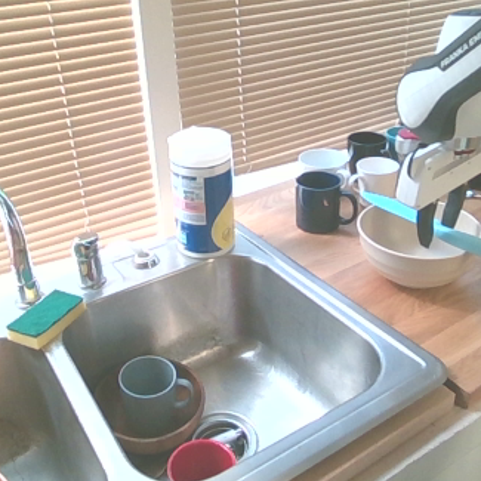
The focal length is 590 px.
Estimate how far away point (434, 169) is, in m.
0.796
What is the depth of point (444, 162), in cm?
80.2
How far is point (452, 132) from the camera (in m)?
0.665
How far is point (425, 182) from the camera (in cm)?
78.9
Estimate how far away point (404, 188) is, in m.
0.799
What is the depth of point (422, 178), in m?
0.780
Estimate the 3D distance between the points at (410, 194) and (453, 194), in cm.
14.4
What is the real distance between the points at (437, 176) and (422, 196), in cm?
3.5
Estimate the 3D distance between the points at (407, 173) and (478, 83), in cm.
22.2
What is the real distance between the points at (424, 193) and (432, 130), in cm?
16.0
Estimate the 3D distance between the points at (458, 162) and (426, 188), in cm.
7.5
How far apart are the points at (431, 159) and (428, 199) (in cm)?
6.3
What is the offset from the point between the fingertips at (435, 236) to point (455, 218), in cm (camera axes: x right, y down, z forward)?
3.0, -2.7, 0.0
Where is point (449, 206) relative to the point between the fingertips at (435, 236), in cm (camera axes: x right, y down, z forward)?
2.1, -4.6, 0.1
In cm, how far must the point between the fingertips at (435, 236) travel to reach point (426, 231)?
5.8
